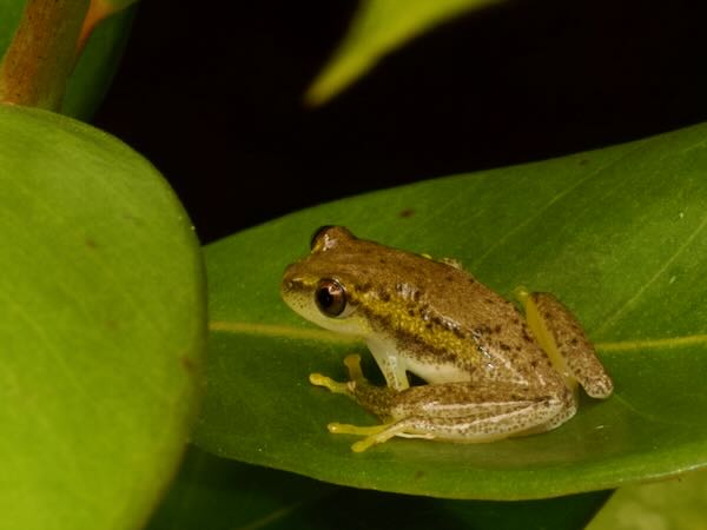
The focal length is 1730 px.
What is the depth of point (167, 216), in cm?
9.4
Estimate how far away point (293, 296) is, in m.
0.122
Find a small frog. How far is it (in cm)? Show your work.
Pixel: (442, 344)
Endpoints: (284, 278), (607, 396)
Apparent size = √((607 - 284)² + (396 - 278)²) = 344 px
Physical size ≈ 2.5 cm
Depth = focal length · physical size / apparent size = 1730 · 2.5 / 344 = 12.6 cm
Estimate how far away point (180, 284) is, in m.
0.090
